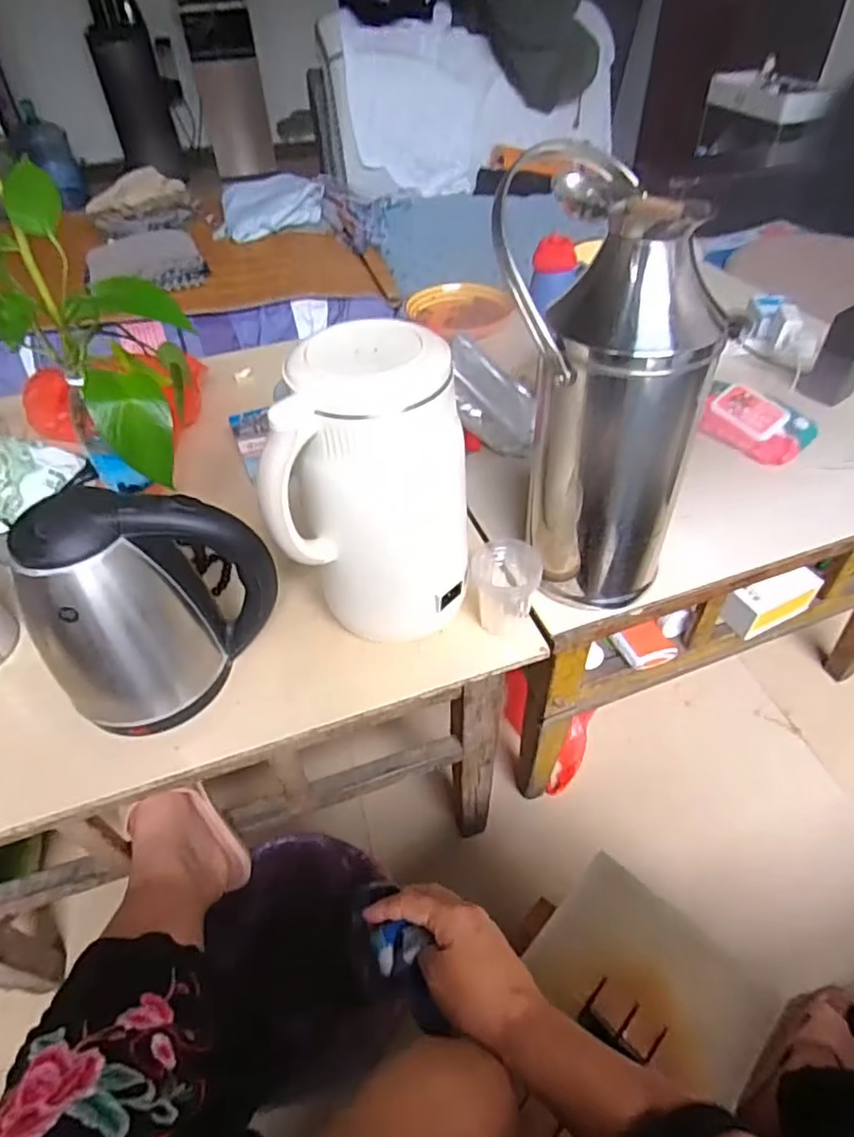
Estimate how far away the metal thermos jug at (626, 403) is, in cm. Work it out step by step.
Endpoints: (569, 139), (623, 608)
Real size ≈ 45.3 cm
Size in pixels = √((623 - 569)² + (608 - 139)²) = 472 px
Focal length ≈ 620 px
Distance from the camera = focal length × real size / size in pixels = 620 × 45.3 / 472 = 59.5 cm
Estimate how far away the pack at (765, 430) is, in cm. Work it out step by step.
Endpoints: (706, 398), (801, 451)
Real size ≈ 15.4 cm
Size in pixels = √((801 - 706)² + (451 - 398)²) = 109 px
Distance from the camera = focal length × real size / size in pixels = 620 × 15.4 / 109 = 87.6 cm
